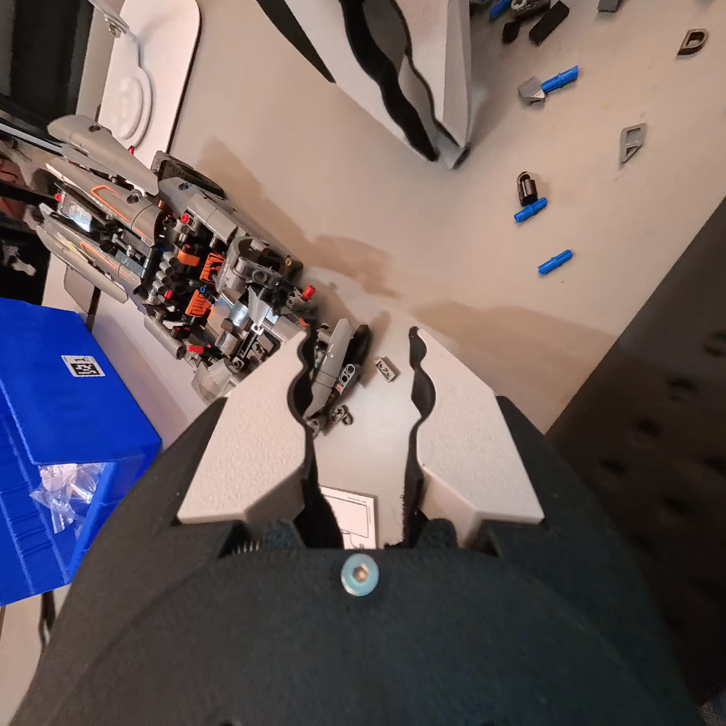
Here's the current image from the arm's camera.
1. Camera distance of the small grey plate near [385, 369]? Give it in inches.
The small grey plate near [385, 369] sits about 8.0 inches away.
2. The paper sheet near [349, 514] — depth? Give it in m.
About 0.223 metres from the camera.
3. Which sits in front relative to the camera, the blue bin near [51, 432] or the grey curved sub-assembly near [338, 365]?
The grey curved sub-assembly is nearer the lens.
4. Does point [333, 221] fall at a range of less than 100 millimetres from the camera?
no
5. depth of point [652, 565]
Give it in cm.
About 12.6 centimetres.
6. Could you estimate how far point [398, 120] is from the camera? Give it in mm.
It's roughly 162 millimetres from the lens.
